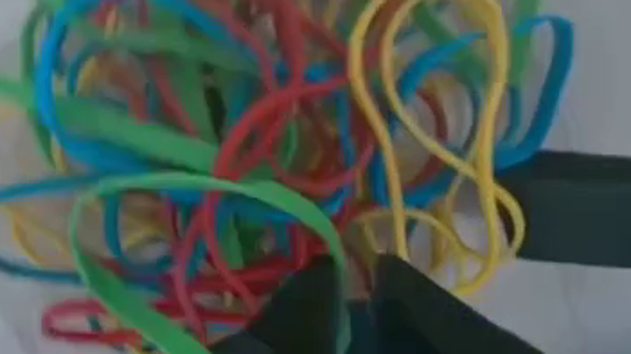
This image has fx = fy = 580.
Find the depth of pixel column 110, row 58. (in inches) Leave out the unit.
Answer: 5.5
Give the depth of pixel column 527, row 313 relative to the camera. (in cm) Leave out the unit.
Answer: 17.9
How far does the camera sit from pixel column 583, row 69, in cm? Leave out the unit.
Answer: 17.0
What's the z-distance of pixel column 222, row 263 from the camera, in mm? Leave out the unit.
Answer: 135
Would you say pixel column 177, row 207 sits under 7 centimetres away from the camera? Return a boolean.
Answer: false
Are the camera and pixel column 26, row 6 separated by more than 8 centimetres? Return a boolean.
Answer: true
